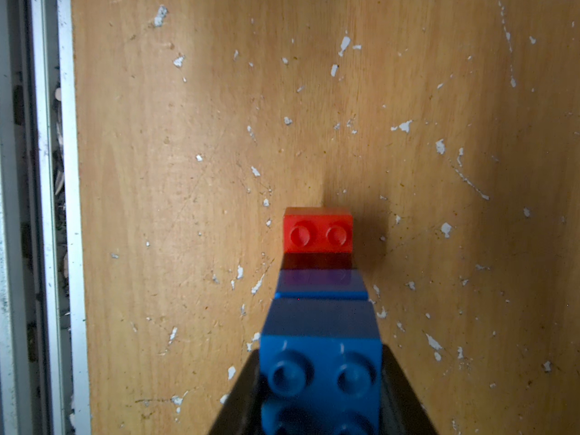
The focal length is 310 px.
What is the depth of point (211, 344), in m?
0.205
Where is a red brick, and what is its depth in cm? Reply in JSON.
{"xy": [319, 231], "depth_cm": 13.4}
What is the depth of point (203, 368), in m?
0.207
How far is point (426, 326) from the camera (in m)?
0.206
